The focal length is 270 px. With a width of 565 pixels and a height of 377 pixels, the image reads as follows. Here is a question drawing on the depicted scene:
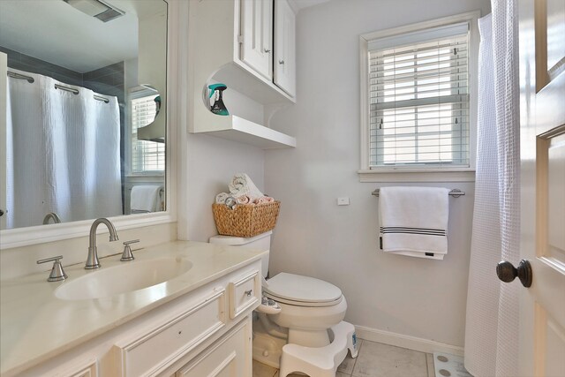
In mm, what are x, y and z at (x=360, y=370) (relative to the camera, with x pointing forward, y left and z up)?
(1543, -448, -1042)

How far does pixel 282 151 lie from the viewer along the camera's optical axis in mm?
2084

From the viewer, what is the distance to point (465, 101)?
5.41ft

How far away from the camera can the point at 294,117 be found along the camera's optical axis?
2.03 m

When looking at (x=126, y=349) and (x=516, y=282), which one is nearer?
(x=126, y=349)

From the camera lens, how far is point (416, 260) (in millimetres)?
1725

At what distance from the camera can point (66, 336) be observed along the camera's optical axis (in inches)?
20.3

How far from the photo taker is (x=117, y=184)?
1.18 meters

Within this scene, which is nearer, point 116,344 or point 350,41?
point 116,344

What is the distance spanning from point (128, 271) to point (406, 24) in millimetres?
2087

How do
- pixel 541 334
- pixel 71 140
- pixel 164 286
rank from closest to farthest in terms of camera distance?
pixel 541 334 < pixel 164 286 < pixel 71 140

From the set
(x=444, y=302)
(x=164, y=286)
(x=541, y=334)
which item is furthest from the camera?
(x=444, y=302)

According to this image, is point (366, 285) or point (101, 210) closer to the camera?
point (101, 210)

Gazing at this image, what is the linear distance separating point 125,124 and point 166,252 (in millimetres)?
600

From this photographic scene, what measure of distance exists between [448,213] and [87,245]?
1854 mm

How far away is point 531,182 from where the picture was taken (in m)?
0.63

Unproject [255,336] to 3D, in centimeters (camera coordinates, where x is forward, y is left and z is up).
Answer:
(167, 17, -92)

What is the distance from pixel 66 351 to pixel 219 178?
3.88ft

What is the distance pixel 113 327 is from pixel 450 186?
1.77 m

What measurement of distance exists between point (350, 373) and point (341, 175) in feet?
3.94

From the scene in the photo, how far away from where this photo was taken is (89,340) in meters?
0.55

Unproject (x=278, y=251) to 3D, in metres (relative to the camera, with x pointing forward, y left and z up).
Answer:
(2.09, 0.03, -0.49)

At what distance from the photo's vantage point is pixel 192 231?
56.5 inches
